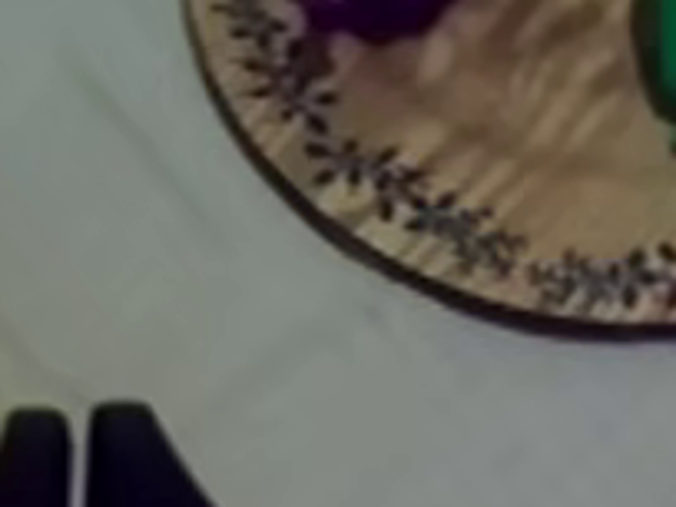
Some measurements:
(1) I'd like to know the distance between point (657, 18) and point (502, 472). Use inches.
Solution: About 6.0 in
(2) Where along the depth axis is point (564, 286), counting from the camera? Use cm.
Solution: About 40.0 cm
